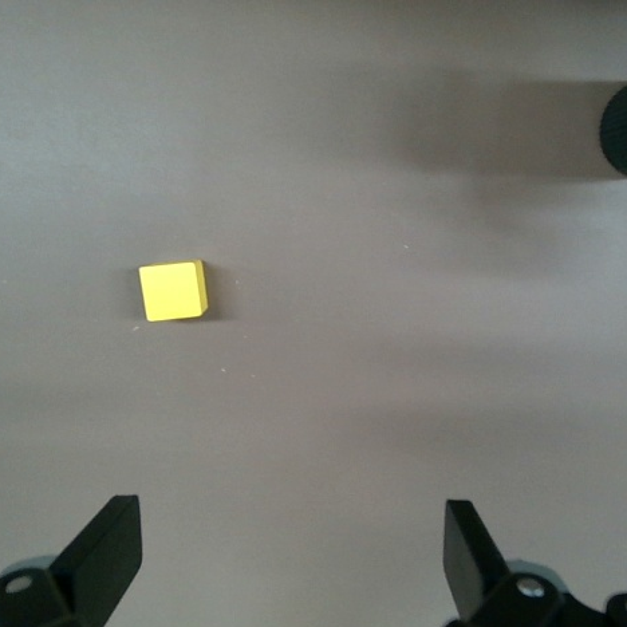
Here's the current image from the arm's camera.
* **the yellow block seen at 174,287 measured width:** 2.1 inches.
